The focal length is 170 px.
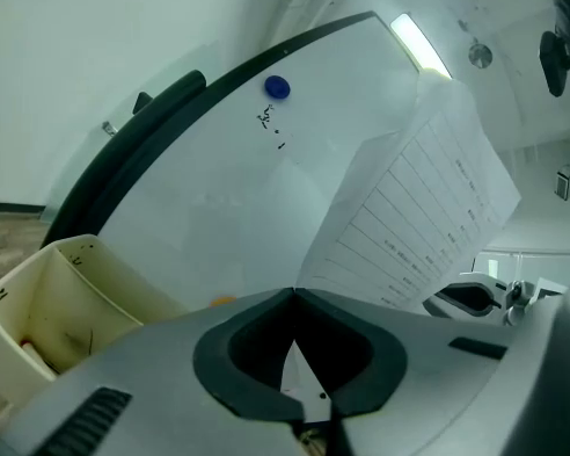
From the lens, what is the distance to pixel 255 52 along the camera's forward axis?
14.0 cm

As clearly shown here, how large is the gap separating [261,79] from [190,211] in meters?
0.155

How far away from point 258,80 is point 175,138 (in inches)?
4.21

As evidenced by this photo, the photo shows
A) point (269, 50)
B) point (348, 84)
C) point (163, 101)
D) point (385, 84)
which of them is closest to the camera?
point (163, 101)

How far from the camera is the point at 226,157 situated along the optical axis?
14.5cm

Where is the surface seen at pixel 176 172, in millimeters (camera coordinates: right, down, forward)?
(-92, -45, 130)

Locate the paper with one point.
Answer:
(418, 212)

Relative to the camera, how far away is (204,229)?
14.4cm

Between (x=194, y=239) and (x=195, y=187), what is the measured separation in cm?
4.5

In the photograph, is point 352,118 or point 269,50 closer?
point 269,50

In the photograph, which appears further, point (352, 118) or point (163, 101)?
point (352, 118)

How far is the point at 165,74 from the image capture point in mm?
110

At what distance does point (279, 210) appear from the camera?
0.559ft

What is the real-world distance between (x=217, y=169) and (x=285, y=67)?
0.494 feet

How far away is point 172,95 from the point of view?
0.109 m

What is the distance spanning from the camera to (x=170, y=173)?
5.05 inches

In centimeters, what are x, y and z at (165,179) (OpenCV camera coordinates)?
(-10.1, -3.8, 12.7)

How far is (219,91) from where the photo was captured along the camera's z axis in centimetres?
13.3
